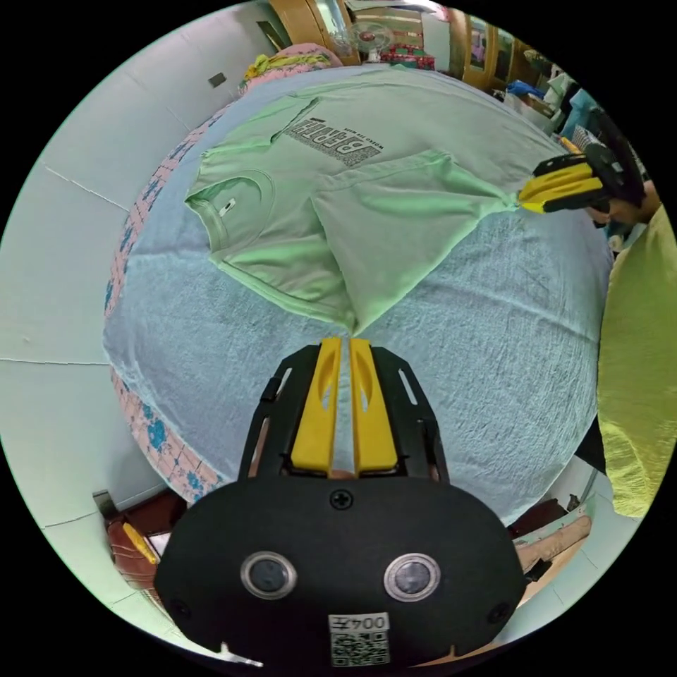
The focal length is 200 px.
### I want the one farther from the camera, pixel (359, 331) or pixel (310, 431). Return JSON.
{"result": "pixel (359, 331)"}

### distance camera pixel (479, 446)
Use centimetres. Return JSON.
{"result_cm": 19.1}

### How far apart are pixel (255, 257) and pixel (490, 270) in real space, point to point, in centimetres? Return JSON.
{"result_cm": 29.8}

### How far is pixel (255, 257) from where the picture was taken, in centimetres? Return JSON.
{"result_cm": 22.5}

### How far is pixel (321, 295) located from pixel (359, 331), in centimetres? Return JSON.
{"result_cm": 5.9}

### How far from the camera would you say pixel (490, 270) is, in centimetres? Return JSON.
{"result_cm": 19.8}

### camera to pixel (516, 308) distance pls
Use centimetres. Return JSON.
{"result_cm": 18.9}

